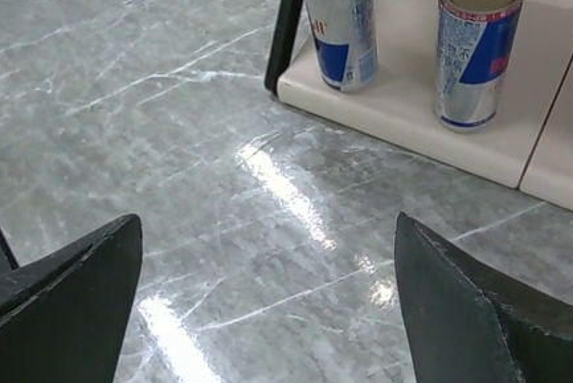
The approach depth from the fingertips to the silver-and-blue can located at (478, 20) is about 19 cm.
To reach the silver-and-blue can located at (478, 20), the hand has to go right.
In the gripper's forward direction, the gap from the tips to the bottom tier located at (569, 175) measures 17 cm.
Relative to the gripper, the bottom tier located at (569, 175) is on the right.
